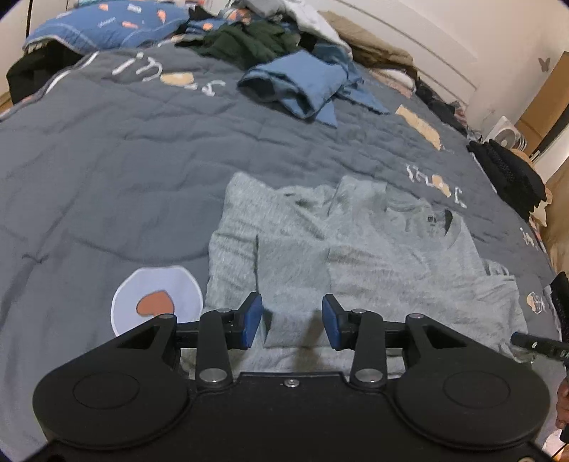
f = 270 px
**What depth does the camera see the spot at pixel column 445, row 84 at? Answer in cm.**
137.1 centimeters

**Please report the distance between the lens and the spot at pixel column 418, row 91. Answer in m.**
1.201 meters

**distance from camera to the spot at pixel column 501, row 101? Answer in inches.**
55.2 inches

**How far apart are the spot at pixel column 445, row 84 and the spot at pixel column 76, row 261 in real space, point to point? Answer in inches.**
78.8 inches

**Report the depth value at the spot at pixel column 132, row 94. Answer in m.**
0.300 meters

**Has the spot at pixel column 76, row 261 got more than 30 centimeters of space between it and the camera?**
No

